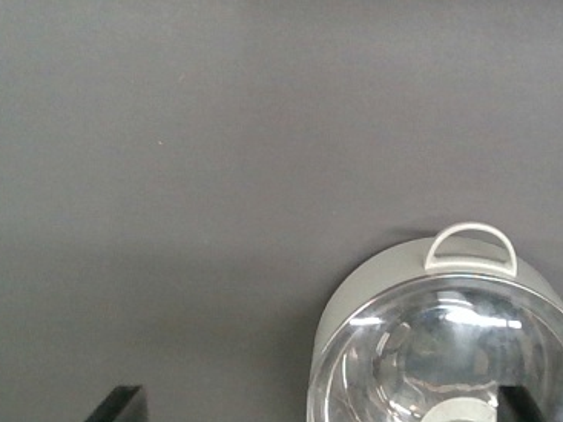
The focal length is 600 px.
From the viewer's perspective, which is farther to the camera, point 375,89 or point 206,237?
point 206,237

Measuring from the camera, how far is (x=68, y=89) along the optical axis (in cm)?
58.9

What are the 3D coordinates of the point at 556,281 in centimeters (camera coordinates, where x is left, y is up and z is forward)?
(-26.9, -6.9, 55.6)

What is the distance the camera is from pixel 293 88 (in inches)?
22.01

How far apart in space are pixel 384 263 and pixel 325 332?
3.07 inches

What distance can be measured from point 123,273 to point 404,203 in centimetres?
28.7

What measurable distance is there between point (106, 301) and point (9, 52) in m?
0.257

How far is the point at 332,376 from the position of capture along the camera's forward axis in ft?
1.568

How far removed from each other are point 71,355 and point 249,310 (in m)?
0.191

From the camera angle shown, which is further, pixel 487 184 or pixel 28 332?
pixel 28 332

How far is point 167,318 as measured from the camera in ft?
2.020

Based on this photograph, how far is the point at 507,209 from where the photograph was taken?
551mm

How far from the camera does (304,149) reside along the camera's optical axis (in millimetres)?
568

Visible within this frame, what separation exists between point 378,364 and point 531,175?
0.231 m

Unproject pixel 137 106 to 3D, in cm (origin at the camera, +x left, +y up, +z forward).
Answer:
(13.6, 10.0, 58.3)

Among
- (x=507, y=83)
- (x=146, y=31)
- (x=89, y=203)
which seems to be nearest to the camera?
(x=507, y=83)

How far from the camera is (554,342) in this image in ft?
1.529

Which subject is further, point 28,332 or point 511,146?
point 28,332

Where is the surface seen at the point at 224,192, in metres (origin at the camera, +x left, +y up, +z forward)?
(0.053, 0.018, 0.585)

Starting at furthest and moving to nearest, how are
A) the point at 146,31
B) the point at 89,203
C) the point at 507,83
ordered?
1. the point at 89,203
2. the point at 146,31
3. the point at 507,83

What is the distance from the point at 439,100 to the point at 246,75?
18.3 centimetres

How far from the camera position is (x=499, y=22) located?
20.58 inches

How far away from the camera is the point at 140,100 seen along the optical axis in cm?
58.1
